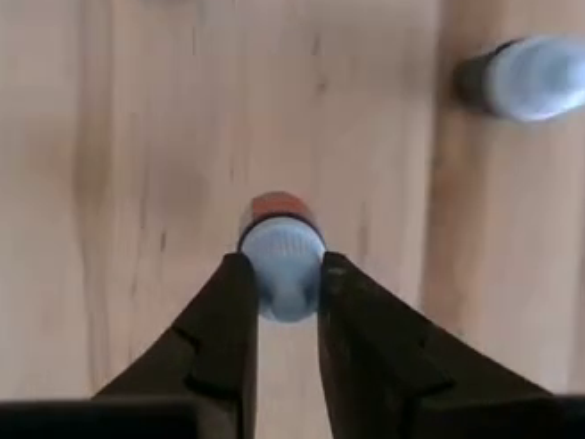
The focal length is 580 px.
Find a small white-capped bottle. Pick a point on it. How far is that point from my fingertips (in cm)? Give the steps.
Where the fingertips would meet: pixel (291, 277), depth ~ 10.9 cm
Small white-capped bottle: pixel (539, 77), depth ~ 11.7 cm
Ahead = object depth - fingertip depth = 11.7 - 10.9 = 0.8 cm
Right of the fingertips ~ 5.1 cm
Down from the fingertips ~ -3.9 cm
Total distance = sqrt(ahead**2 + right**2 + down**2) = sqrt(0.8**2 + 5.1**2 + (-3.9)**2) = 6.5 cm
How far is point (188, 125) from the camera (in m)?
0.16
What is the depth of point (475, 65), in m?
0.14
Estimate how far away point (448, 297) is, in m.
0.16
